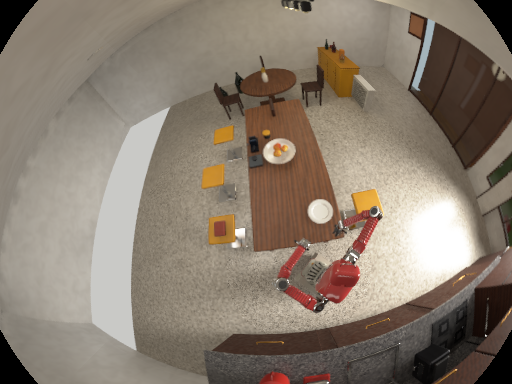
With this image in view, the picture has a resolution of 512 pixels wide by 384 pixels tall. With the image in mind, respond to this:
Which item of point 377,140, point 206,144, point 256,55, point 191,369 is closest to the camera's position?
point 191,369

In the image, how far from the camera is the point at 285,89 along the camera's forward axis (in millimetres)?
2950

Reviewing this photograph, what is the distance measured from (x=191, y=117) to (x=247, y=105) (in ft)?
5.736

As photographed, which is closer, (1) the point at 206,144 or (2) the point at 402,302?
(2) the point at 402,302

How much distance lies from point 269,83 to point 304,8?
201.1cm

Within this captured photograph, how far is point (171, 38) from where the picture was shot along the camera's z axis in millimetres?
3222

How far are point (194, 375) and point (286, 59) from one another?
802.7 cm

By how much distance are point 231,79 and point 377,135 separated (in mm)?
4619

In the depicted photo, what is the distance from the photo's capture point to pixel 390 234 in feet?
7.025

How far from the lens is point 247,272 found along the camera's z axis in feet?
8.122

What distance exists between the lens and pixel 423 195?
2.179 m

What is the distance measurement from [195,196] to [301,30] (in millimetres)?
5348

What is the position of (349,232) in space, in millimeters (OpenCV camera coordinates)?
(1423, 616, 2357)

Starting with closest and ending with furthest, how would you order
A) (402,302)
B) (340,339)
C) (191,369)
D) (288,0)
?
1. (340,339)
2. (288,0)
3. (402,302)
4. (191,369)

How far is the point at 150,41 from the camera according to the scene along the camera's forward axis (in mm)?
3093

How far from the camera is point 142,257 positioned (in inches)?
118.44

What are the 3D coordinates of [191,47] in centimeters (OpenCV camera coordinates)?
(-188.8, -423.0, 364.8)

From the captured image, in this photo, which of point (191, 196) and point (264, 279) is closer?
point (264, 279)

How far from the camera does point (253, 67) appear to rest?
4.551m

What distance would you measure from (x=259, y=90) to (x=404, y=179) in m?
3.299

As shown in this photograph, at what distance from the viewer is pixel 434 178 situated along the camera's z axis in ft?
7.241

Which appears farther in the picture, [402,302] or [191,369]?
[191,369]

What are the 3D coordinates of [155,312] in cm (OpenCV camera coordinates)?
(-194.1, 232.7, 242.3)
